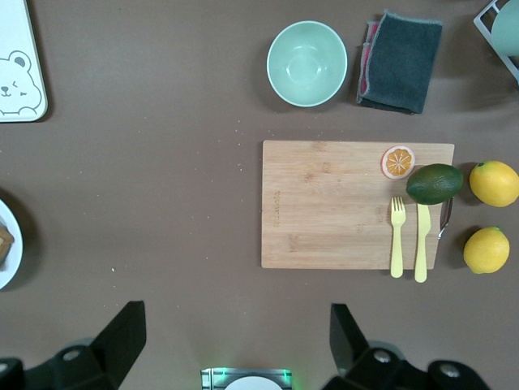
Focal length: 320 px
If the green bowl at (306, 60) were tagged 'small' and the orange slice at (399, 158) tagged 'large', would the tags be wrong?
yes

Which way should a virtual pan shift the view, right or left, so that the orange slice at (399, 158) drifts toward the centre?
right

Could a hand that only just wraps around the orange slice at (399, 158) manage to wrap around the green bowl at (306, 60)?
no

